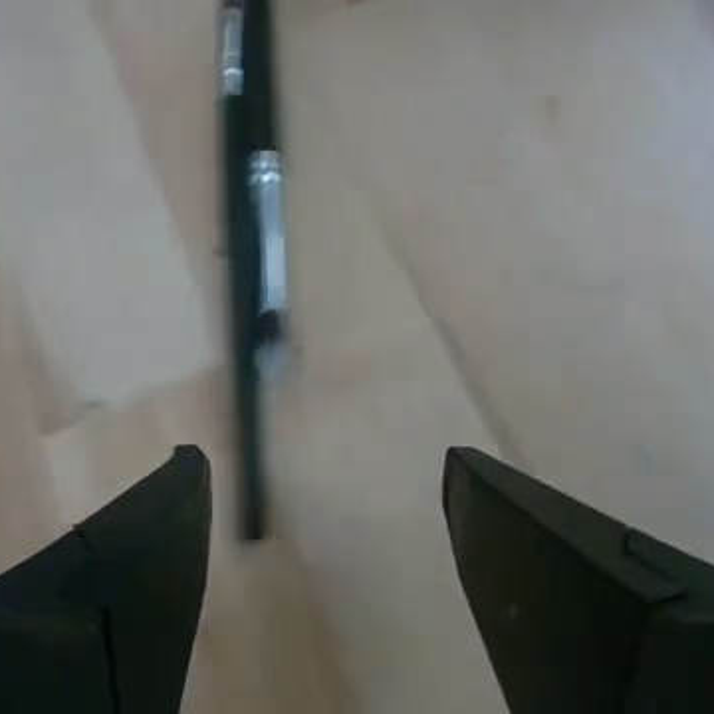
Looking at the wrist camera feed, what's the up/down separation between the brush and the gripper's pointing line? A rough figure will do. Up 2 cm.
What forward advance puts the fingertips level with the brush? A rough figure will do. 4 cm.
